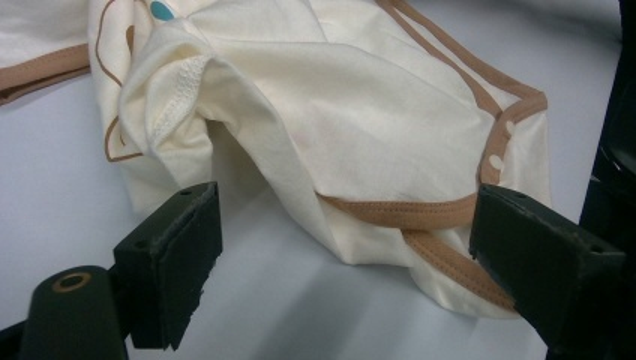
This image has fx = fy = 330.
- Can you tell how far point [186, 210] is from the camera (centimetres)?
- About 8 cm
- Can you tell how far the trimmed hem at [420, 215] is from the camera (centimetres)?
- About 14 cm
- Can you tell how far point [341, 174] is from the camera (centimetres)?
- About 15 cm
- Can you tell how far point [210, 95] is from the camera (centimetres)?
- About 10 cm
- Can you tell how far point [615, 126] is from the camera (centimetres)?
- About 58 cm
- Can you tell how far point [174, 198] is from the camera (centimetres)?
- About 8 cm
